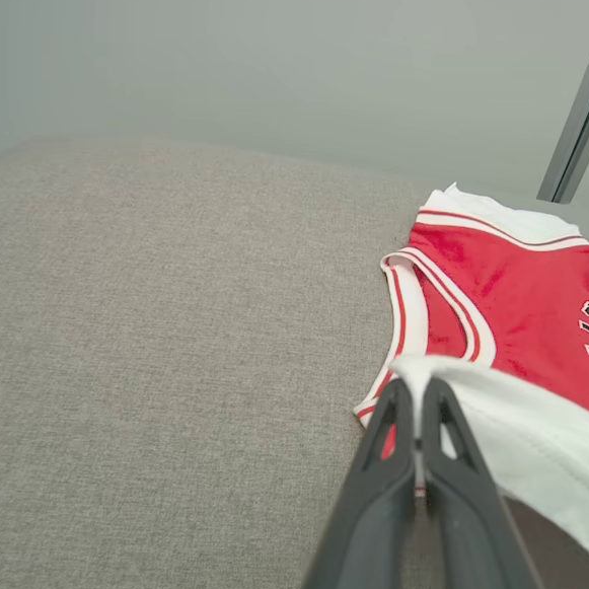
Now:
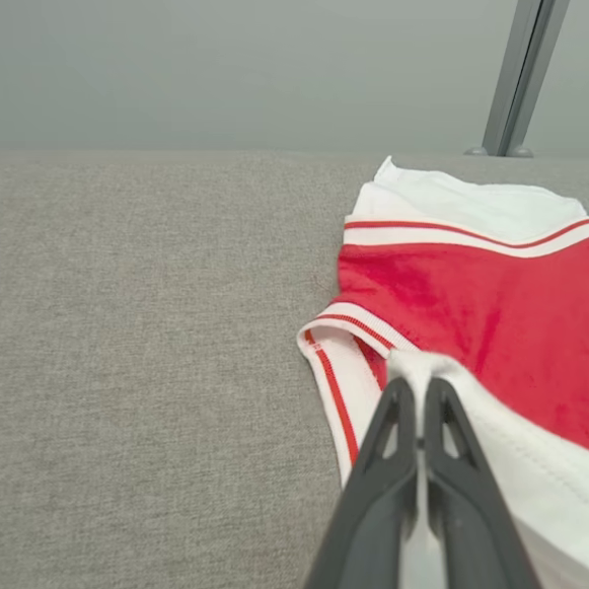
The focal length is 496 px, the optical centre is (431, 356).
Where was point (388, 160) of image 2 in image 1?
[454, 185]
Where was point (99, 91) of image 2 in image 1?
[259, 120]
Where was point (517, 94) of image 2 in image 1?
[569, 164]
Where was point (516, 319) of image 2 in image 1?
[513, 278]
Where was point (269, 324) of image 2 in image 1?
[365, 254]
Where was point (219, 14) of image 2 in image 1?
[354, 79]
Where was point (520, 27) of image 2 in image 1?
[576, 114]
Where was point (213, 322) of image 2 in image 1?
[334, 248]
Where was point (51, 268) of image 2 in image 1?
[246, 207]
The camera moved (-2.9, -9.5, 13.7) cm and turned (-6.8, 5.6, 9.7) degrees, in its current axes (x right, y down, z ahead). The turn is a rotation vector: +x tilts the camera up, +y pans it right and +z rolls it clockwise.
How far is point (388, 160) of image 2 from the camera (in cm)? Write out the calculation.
In image 1: (454, 185)
Lens distortion: small
Without the rotation = (454, 185) rotated by (6.8, -5.6, -9.7) degrees = (370, 118)
Parallax in y = 118 - 160 = -42 px
Pixels from centre = 118 - 356 = -238 px
Depth = (focal length · move down - pixels from centre · move ahead) / parallax = (496 · (-9.5) - (-238) · 13.7) / (-42) = (-4712 - (-3260.6)) / (-42) = -1451.4 / (-42) = 34.6 cm
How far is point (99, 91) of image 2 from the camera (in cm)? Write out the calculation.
In image 1: (259, 120)
Lens distortion: too large to triangulate
Depth ≈ 52.4 cm
